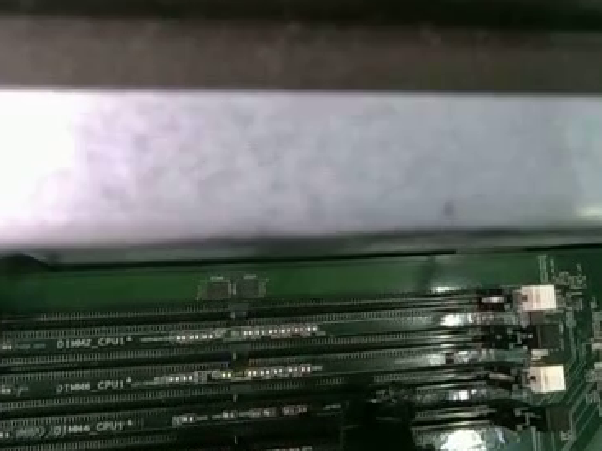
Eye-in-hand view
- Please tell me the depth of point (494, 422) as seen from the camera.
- 18.0 centimeters
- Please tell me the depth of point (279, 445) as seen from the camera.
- 17.2 centimeters
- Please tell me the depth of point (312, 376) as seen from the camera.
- 17.5 centimeters
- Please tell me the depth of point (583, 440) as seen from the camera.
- 18.6 centimeters
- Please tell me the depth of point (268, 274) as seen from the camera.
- 17.7 centimeters
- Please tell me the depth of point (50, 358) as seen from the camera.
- 16.6 centimeters
